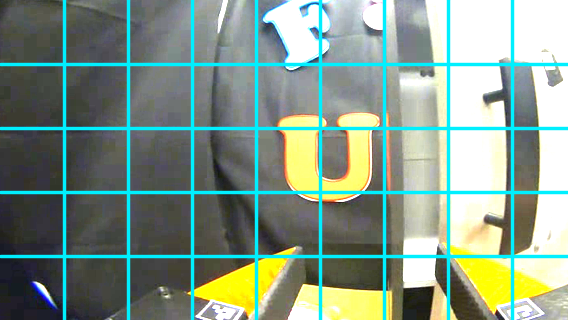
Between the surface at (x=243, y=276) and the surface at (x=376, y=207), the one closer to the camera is the surface at (x=243, y=276).
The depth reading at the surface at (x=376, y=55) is 67 centimetres.
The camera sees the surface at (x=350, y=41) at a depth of 70 centimetres.
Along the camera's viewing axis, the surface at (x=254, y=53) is 83 centimetres out.
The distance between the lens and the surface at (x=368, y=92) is 69 centimetres.
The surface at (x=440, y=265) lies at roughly 12 centimetres from the camera.
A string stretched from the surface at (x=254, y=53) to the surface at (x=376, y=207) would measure 67 centimetres.
